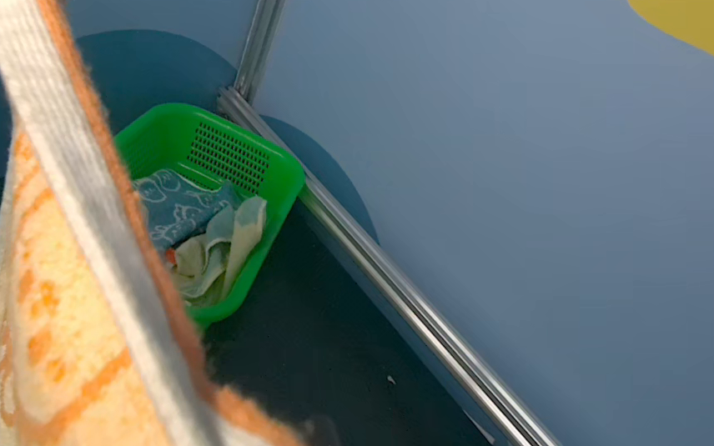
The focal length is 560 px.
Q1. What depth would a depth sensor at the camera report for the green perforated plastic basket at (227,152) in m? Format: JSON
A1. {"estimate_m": 0.872}

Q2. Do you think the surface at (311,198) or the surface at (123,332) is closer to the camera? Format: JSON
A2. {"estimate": "surface at (123,332)"}

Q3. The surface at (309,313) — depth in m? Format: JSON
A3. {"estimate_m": 0.806}

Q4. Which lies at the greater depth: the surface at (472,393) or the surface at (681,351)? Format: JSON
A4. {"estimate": "surface at (472,393)"}

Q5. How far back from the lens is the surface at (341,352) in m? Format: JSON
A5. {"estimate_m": 0.780}

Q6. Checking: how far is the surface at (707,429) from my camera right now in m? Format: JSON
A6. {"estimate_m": 0.623}

